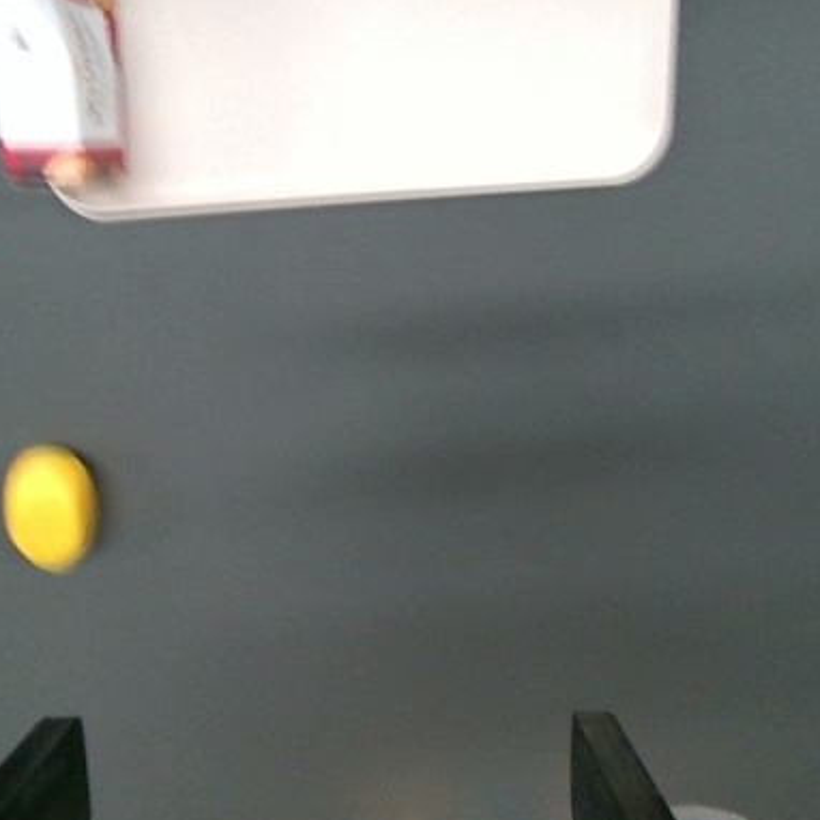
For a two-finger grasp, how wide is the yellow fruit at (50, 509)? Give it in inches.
~2.4 inches.
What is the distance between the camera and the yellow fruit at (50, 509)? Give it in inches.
~21.4 inches.
